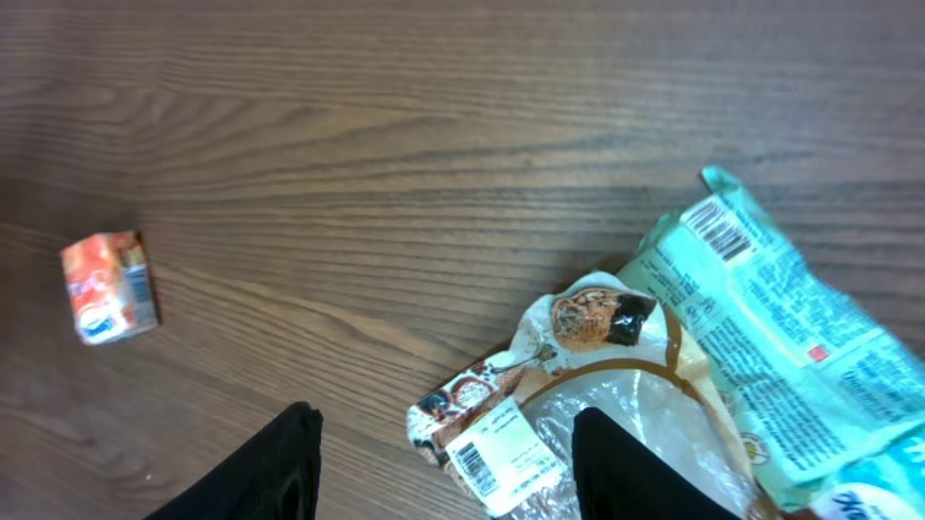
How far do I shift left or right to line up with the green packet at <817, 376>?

Right by 0.134 m

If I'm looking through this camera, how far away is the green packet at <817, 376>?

0.174 m

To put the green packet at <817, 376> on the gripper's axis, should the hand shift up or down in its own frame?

Down

